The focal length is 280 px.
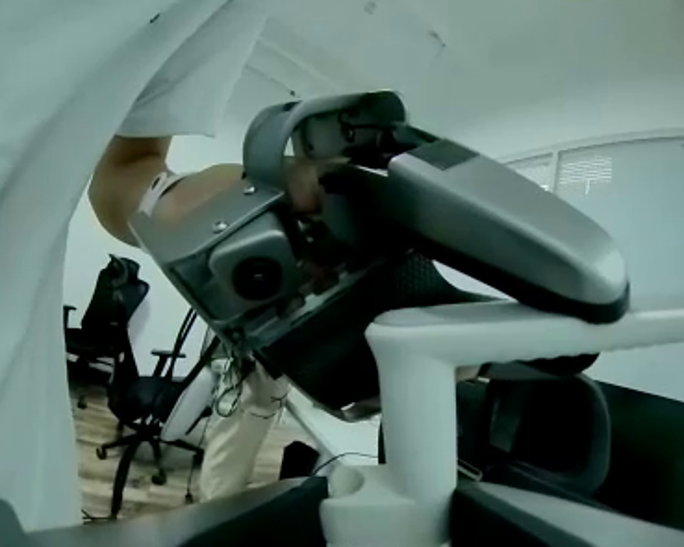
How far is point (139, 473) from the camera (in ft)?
3.931

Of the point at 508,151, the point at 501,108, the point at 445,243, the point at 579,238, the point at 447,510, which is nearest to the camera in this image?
the point at 447,510

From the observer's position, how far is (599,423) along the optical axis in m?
0.223

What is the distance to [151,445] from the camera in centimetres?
147.3

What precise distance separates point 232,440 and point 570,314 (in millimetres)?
1348

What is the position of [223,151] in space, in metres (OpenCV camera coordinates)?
(-1.105, -1.160, 2.600)

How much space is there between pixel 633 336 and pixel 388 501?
0.332 ft

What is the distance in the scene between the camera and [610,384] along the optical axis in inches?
21.74

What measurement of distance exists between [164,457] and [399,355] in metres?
2.132

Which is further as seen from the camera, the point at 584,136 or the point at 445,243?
the point at 584,136

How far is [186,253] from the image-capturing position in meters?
0.119

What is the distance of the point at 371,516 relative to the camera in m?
0.054

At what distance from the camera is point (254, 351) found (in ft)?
0.428

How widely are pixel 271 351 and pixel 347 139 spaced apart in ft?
0.368

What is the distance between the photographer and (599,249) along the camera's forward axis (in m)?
0.069

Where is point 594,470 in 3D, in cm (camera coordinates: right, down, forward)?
(31.0, 22.8, 20.5)

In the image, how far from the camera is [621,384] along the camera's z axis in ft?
1.987

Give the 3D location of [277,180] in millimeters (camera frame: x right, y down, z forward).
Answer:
(-29, -42, 130)

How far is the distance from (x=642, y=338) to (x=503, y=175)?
80 millimetres

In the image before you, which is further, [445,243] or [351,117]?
[351,117]

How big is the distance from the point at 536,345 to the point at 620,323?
1.32 inches

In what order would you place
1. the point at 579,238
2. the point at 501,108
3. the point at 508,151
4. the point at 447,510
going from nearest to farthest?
1. the point at 447,510
2. the point at 579,238
3. the point at 508,151
4. the point at 501,108

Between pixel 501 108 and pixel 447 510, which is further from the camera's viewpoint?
pixel 501 108
